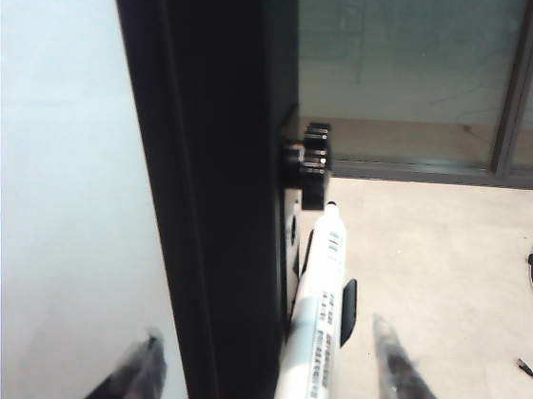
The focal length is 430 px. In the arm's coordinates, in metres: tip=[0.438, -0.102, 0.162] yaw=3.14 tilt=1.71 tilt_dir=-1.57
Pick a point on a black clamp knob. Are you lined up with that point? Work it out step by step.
Black clamp knob: at (310, 153)
Going straight down, the gripper lands at: (269, 386)
Error right in the picture: about 0.008 m
Error up in the picture: about 0.020 m
Picture right, in the arm's axes = (cos(yaw), sin(yaw)) = (cos(3.14), sin(3.14)) = (-1.000, 0.002)
Picture up, in the arm's axes = (-sin(yaw), cos(yaw)) = (-0.002, -1.000)
Move = error right * picture right + error up * picture up = 0.008 * (-1.000, 0.002) + 0.020 * (-0.002, -1.000) = (-0.008, -0.020) m
Goal = tip + move = (0.438, -0.102) + (-0.008, -0.020) = (0.430, -0.122) m
Length of the move = sqrt((-0.008)^2 + (-0.020)^2) = 0.022 m
Lined up (within 0.02 m)? 0.022 >= 0.02, so no
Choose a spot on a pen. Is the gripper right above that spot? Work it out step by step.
Pen: at (320, 302)
Going straight down, the gripper lands at: (269, 386)
Error right in the picture: about 0.012 m
Error up in the picture: about 0.027 m
Picture right, in the arm's axes = (cos(yaw), sin(yaw)) = (cos(3.14), sin(3.14)) = (-1.000, 0.002)
Picture up, in the arm's axes = (-sin(yaw), cos(yaw)) = (-0.002, -1.000)
Move = error right * picture right + error up * picture up = 0.012 * (-1.000, 0.002) + 0.027 * (-0.002, -1.000) = (-0.012, -0.027) m
Goal = tip + move = (0.438, -0.102) + (-0.012, -0.027) = (0.426, -0.129) m
Length of the move = sqrt((-0.012)^2 + (-0.027)^2) = 0.030 m
Lined up (within 0.02 m)? 0.030 >= 0.02, so no
